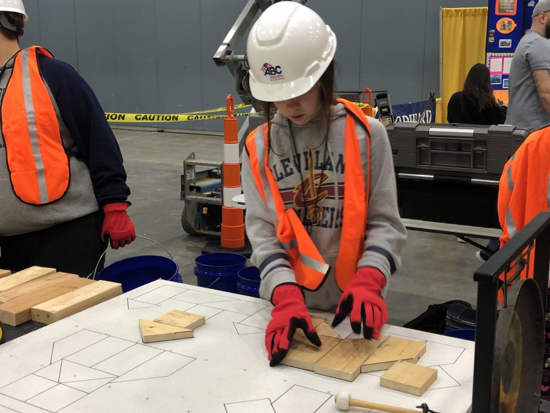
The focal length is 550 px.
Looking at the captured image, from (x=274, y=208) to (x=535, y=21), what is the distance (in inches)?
108

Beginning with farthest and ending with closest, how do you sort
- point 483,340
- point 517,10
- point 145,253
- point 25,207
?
point 517,10, point 145,253, point 25,207, point 483,340

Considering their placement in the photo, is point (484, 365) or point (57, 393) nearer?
point (484, 365)

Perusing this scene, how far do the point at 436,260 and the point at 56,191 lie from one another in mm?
3372

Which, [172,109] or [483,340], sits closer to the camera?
[483,340]

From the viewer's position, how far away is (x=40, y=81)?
225cm

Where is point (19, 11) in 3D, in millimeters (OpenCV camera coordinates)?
(-1031, -786, 2234)

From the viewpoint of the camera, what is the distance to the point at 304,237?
5.34 ft

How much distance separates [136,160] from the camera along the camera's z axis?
30.4 feet

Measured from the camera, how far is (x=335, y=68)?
1.66 m

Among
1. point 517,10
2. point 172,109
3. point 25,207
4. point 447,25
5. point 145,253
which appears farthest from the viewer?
point 172,109

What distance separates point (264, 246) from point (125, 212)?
3.27 feet

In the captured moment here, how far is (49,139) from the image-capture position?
2.25 meters

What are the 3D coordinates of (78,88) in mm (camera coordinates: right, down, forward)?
(-810, -486, 2285)

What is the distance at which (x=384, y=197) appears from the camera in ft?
5.45

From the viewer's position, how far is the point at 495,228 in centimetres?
275

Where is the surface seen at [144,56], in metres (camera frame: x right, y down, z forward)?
(-2.85, -3.27, 12.10)

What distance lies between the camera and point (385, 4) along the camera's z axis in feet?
30.7

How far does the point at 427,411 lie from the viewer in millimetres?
1104

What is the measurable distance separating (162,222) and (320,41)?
451 centimetres

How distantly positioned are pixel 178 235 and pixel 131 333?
3.87 m

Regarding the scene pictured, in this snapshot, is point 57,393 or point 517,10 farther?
point 517,10

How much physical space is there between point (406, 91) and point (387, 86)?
0.34m
